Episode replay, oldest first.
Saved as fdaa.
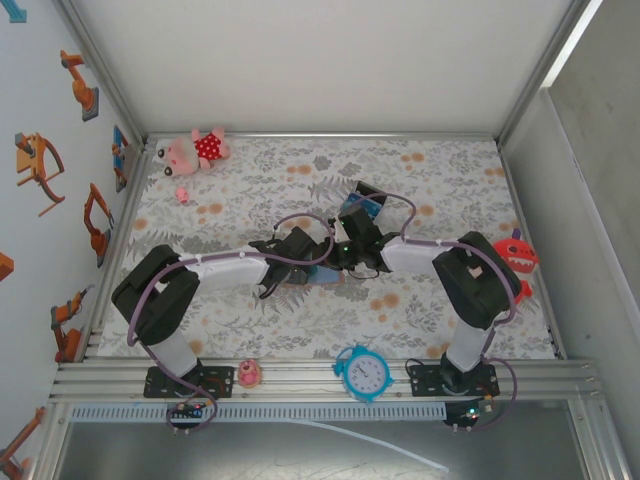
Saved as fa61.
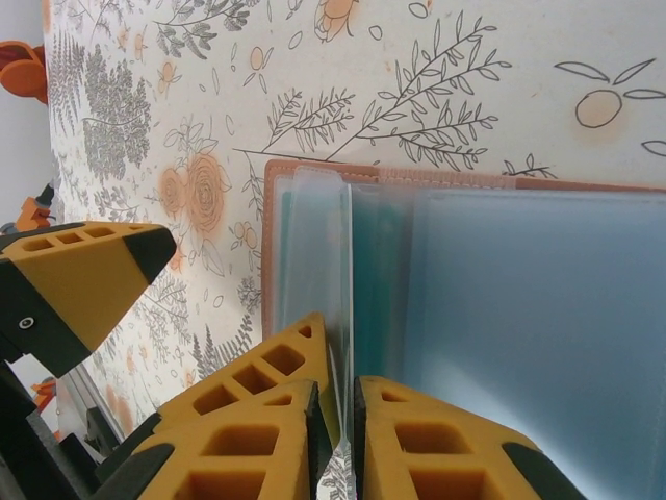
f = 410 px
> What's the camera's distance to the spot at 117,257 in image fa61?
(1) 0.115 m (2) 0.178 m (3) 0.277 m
2
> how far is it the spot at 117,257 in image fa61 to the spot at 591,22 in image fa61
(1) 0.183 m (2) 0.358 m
1
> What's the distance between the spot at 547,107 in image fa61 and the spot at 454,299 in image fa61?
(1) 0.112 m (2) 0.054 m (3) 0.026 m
2
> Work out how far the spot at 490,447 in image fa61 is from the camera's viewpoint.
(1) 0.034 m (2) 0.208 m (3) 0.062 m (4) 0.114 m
3
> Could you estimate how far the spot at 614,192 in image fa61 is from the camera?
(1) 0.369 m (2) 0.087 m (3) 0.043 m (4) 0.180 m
2
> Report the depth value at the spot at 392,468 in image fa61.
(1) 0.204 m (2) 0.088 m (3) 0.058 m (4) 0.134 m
3
